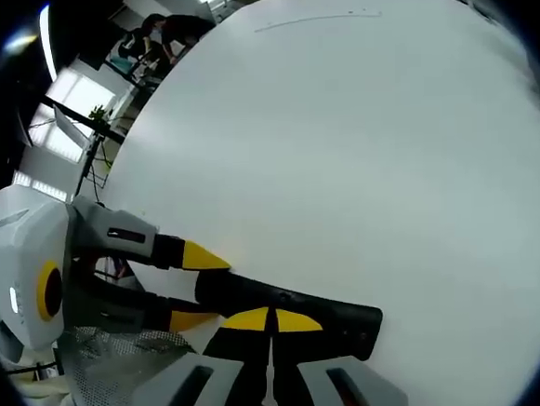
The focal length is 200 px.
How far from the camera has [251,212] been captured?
0.176 meters

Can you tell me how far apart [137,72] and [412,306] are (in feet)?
7.682

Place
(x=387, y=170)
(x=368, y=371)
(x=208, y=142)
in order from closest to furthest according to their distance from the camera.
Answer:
(x=368, y=371) → (x=387, y=170) → (x=208, y=142)

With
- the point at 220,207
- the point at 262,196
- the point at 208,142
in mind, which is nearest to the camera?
the point at 262,196

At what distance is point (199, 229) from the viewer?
20.2 cm

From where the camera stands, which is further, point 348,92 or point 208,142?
point 208,142

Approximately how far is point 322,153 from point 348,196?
4.6cm

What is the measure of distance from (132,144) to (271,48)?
45.9 centimetres

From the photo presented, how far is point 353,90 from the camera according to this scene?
6.53 inches

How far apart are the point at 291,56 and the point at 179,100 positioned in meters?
0.271

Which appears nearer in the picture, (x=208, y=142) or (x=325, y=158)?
(x=325, y=158)

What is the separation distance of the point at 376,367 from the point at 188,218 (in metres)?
0.236

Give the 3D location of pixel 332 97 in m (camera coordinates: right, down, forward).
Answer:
(0.064, -0.110, 0.175)

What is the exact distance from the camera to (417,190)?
0.114 meters

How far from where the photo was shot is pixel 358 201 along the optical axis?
0.135 metres

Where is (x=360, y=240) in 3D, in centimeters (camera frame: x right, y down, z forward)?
(6.3, 2.6, 12.5)

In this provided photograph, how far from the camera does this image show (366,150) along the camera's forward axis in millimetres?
143

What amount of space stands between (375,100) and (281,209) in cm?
14.2

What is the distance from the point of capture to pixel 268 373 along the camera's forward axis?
115mm

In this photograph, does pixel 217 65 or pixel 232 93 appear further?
pixel 217 65

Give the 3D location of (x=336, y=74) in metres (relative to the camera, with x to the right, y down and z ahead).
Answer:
(0.076, -0.149, 0.183)

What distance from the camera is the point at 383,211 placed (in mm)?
123

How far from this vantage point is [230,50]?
1.164ft
